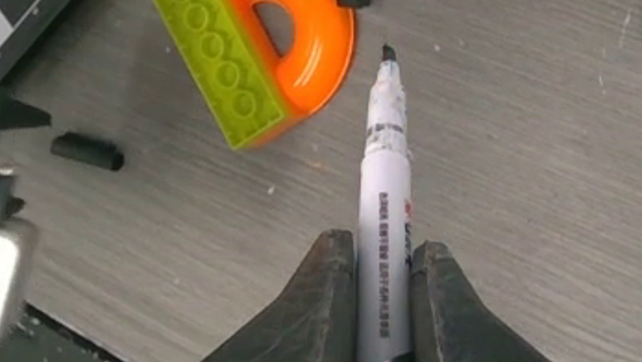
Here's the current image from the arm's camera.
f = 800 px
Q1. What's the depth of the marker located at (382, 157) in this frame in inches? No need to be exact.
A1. 6

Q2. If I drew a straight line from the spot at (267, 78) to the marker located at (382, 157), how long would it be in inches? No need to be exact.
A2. 9

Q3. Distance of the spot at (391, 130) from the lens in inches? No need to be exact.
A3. 6

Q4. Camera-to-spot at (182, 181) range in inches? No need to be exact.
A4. 17

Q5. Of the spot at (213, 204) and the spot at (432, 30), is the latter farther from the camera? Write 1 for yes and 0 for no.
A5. 0

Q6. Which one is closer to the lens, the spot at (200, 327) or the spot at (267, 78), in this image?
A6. spot at (267, 78)

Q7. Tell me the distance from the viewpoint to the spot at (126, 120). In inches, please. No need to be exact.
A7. 18

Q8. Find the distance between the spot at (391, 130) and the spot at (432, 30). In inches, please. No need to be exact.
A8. 9

